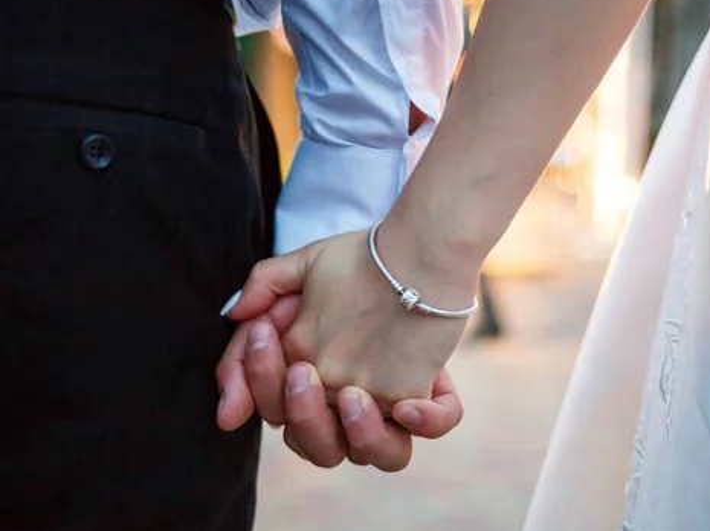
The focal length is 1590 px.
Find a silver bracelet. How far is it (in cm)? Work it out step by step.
Pixel: (411, 293)
Edge pixels: (370, 251), (461, 318)
Apparent size = √((461 - 370)² + (318 - 251)²) = 113 px
Real size ≈ 6.0 cm
Distance from the camera = focal length · real size / apparent size = 1590 · 6.0 / 113 = 84.4 cm
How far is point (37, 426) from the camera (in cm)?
78.9
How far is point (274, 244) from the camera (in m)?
0.954
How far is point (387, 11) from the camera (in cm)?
89.3
